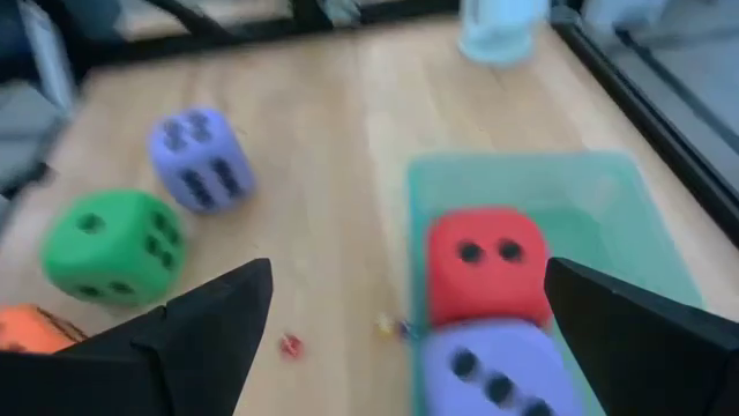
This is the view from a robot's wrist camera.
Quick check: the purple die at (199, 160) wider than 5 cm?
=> Yes
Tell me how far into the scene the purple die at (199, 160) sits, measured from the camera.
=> Approximately 34.9 cm
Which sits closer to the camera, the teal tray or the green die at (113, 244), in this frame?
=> The green die
